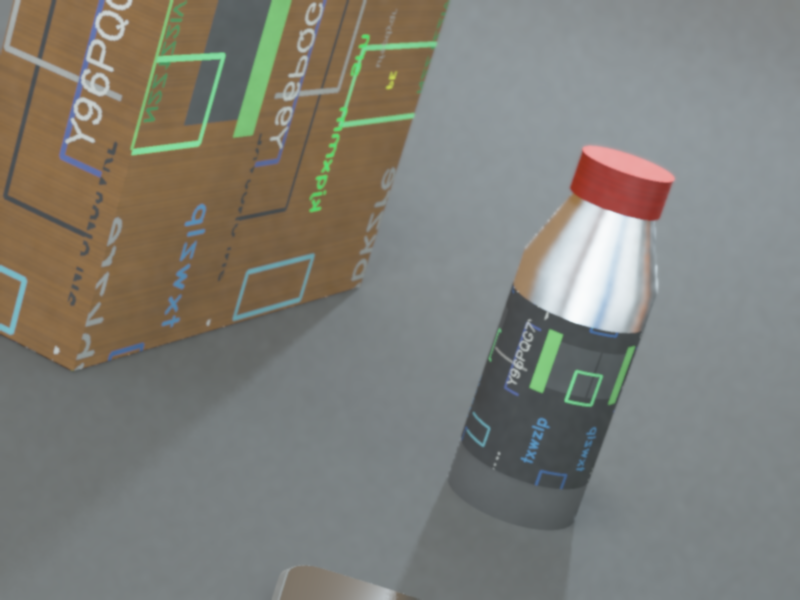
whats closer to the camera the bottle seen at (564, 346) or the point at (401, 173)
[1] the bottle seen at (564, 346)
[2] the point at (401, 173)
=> 1
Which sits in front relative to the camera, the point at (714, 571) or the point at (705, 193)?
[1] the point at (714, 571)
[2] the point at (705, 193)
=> 1
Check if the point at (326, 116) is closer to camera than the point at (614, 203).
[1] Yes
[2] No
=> 2
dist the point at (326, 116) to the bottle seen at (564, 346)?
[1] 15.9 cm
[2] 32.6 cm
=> 1
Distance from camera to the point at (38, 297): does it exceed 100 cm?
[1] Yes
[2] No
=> 2
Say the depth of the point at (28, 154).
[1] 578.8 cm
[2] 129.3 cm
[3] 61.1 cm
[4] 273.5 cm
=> 3
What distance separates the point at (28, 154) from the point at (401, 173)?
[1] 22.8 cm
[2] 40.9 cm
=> 2
